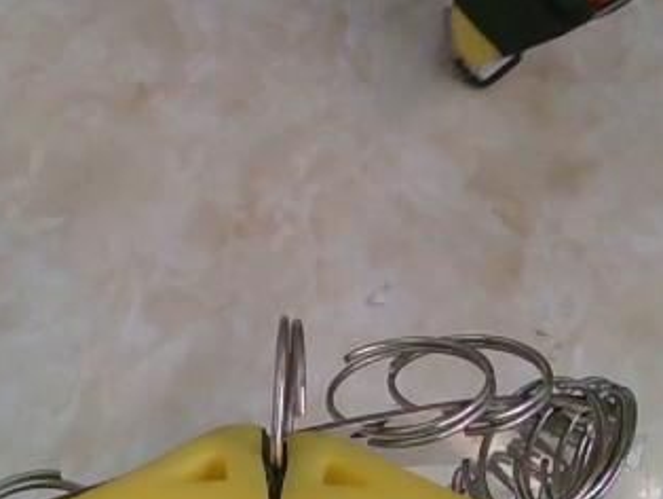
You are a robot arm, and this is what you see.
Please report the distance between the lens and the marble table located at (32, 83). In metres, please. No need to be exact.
0.39 m

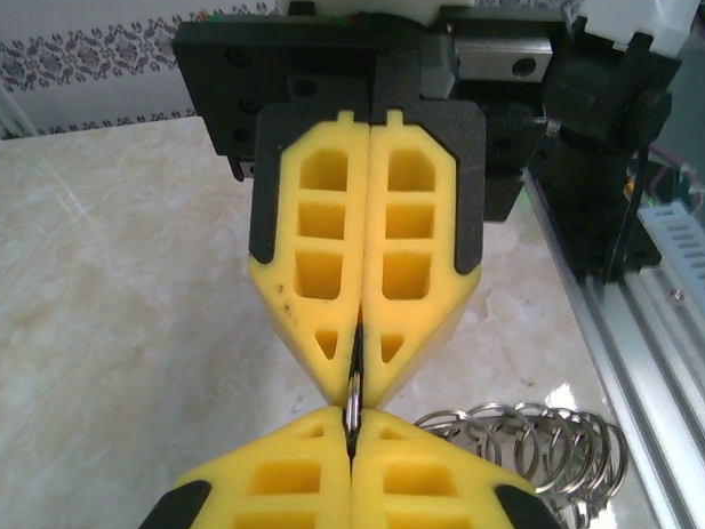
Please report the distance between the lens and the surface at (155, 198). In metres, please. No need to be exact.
0.52 m

